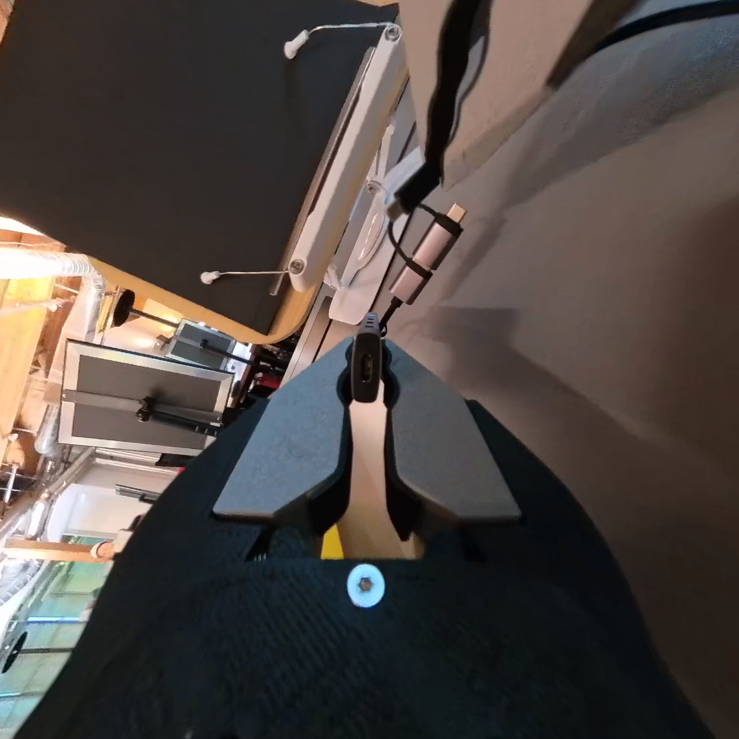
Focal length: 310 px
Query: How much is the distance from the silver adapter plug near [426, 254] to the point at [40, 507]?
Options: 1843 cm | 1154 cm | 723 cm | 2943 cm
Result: 723 cm
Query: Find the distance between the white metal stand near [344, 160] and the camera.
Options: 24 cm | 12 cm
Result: 24 cm
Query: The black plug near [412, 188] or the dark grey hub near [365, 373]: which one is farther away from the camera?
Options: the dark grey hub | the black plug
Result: the black plug
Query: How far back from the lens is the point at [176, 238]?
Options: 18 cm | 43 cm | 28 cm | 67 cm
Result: 28 cm
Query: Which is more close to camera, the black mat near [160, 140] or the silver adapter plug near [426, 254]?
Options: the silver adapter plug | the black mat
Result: the silver adapter plug
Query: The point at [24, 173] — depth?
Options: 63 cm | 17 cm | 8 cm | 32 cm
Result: 32 cm
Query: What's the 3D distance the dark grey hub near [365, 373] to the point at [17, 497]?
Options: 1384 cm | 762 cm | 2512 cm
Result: 762 cm
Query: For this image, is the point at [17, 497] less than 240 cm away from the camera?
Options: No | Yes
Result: No
